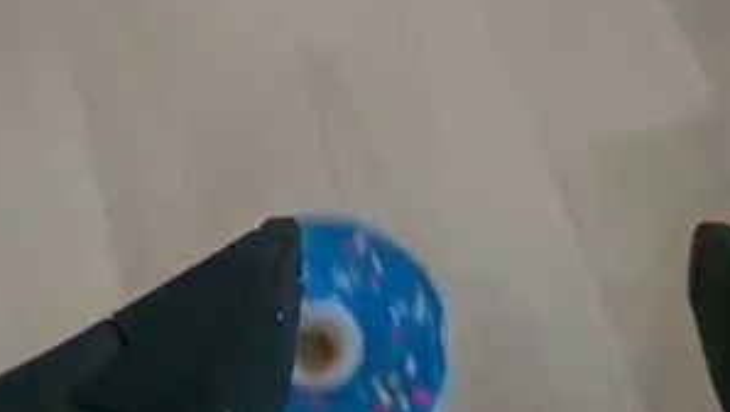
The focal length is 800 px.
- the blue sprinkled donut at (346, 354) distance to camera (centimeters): 14.7
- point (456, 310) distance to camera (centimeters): 17.0
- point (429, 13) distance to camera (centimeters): 18.7
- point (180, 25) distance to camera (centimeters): 18.0
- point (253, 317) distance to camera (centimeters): 8.4
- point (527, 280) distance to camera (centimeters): 17.3
